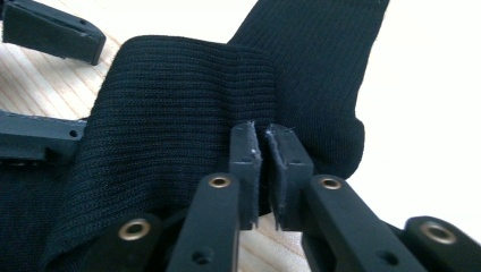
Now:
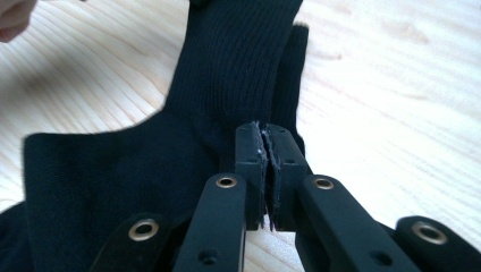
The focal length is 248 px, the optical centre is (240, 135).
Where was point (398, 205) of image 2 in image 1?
[413, 193]
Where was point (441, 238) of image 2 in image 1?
on the gripper
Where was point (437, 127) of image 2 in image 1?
[467, 94]
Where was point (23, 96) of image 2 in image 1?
out of view
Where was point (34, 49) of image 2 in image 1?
out of view
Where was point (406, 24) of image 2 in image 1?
out of view
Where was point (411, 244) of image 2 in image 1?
on the gripper
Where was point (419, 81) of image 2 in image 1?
[447, 35]
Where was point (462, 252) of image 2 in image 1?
on the gripper
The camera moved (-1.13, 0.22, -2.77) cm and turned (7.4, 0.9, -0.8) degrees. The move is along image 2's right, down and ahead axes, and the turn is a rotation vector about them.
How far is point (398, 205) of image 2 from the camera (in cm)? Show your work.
Match in image 1: (413, 193)
Lens distortion: small
Corrected for the turn = (413, 193) rotated by (-7.4, -0.9, 0.8) degrees = (413, 230)
Parallax in y = 230 - 205 = 25 px
Pixels from centre = 230 - 135 = 95 px
Depth = (focal length * move down - pixels from centre * move ahead) / parallax = (248 * 0.22 - 95 * (-2.77)) / 25 = (54.56 - (-263.15)) / 25 = 317.71 / 25 = 12.7 cm
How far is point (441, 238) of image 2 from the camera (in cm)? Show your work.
Match in image 1: it moves with the camera, so can't triangulate
Depth by eye: about 5.4 cm
